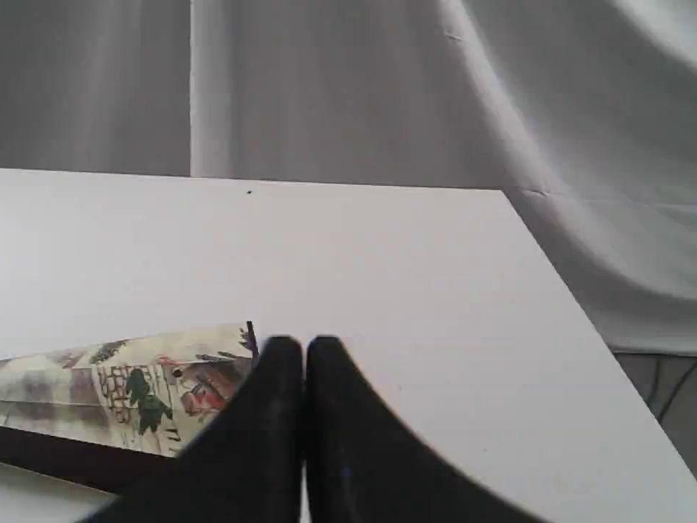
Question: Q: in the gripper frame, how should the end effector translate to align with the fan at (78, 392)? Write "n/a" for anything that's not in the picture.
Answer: left 4.9 inches / down 5.6 inches

